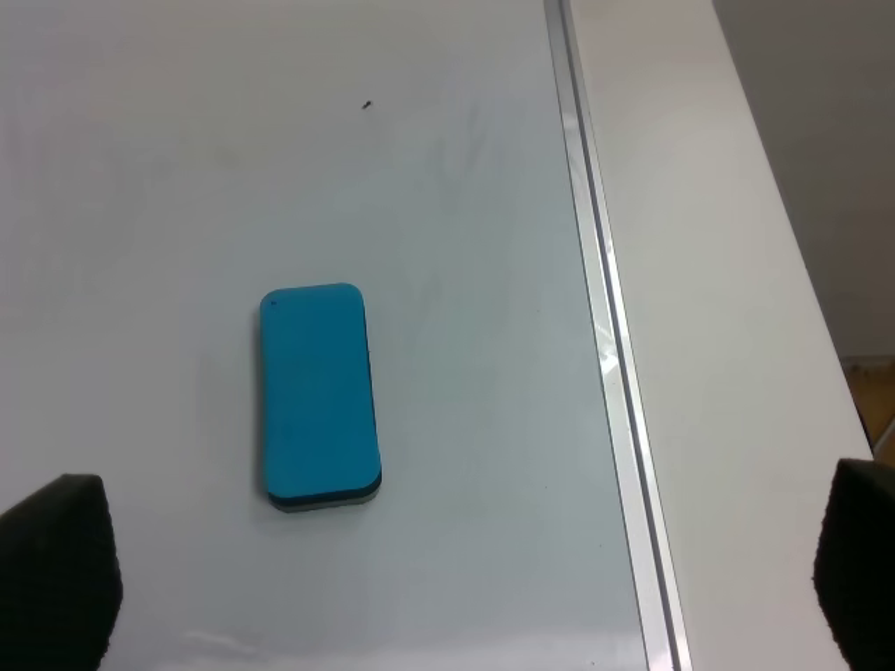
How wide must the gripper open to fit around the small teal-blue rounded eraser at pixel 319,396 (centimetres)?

Roughly 4.8 centimetres.

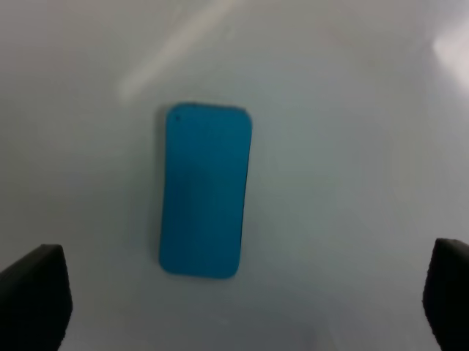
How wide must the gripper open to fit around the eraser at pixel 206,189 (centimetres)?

Roughly 4.6 centimetres.

